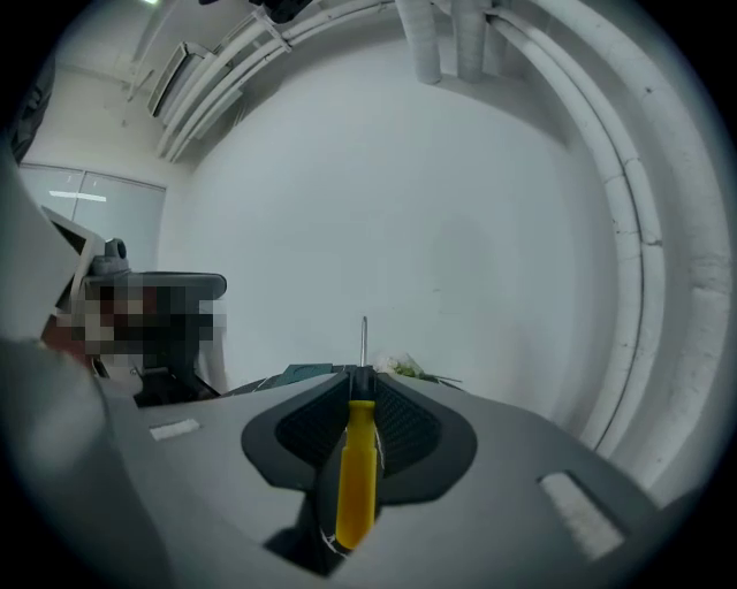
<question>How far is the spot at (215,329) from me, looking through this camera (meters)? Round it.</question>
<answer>Roughly 1.01 meters.</answer>
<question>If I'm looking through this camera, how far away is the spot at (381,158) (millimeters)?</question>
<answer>Roughly 562 millimeters.</answer>
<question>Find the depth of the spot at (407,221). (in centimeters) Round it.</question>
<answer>Roughly 55 centimeters.</answer>
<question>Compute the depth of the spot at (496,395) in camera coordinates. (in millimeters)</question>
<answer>Roughly 473 millimeters.</answer>
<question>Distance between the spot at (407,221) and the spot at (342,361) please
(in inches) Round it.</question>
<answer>Roughly 23 inches.</answer>
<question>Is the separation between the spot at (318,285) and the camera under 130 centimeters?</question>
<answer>Yes.</answer>
